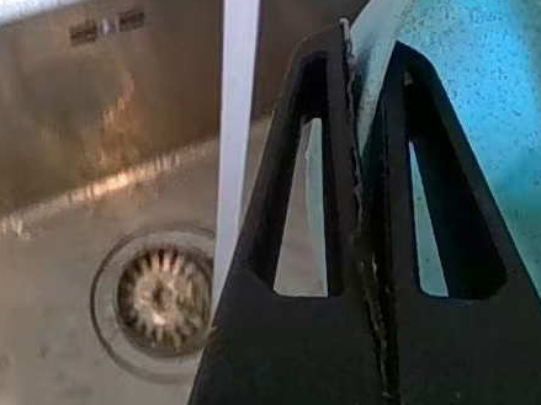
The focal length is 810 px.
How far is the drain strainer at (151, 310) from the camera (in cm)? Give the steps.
Physical size ≈ 10.7 cm
Edge pixels: (151, 230), (151, 378)
Apparent size = 378 - 230 = 148 px
Depth = focal length · physical size / apparent size = 810 · 10.7 / 148 = 58.6 cm
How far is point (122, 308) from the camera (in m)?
0.57
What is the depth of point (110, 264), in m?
0.59
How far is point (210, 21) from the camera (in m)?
0.53
